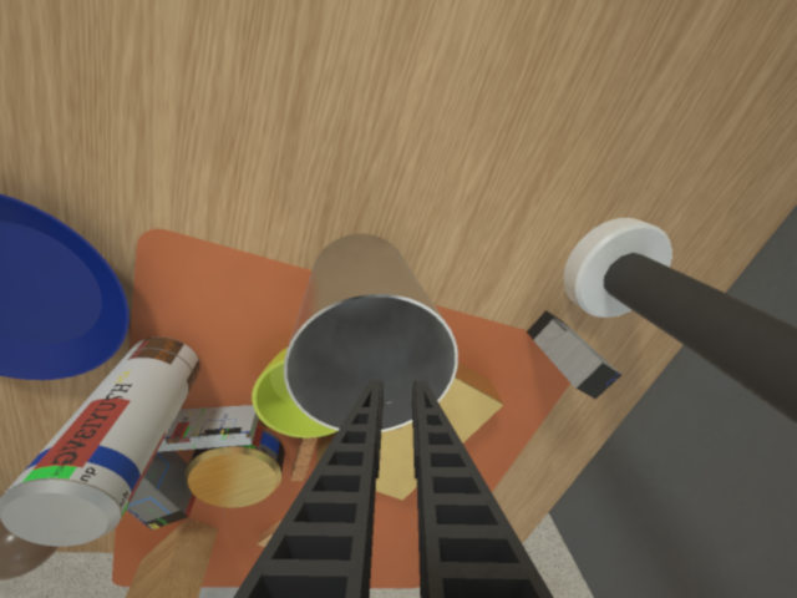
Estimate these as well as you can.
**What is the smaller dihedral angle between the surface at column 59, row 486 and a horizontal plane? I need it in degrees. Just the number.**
45

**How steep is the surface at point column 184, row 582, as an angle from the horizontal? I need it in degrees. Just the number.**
90

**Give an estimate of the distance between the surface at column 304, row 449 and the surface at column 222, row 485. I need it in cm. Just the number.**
7.9

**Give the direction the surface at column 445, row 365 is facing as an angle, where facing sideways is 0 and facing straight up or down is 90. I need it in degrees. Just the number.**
3

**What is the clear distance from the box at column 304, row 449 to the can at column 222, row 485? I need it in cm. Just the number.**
1.1

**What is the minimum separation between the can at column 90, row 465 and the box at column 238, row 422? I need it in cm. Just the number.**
2.9

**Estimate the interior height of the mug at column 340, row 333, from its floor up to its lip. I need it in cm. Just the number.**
11.0

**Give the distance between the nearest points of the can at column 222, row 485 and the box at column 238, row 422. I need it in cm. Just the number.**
0.4

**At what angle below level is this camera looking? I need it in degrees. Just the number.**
61

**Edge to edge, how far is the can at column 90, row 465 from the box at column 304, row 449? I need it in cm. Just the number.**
10.9

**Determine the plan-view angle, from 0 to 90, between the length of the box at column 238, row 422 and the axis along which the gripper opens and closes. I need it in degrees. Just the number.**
3

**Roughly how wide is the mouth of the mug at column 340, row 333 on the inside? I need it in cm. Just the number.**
9.0

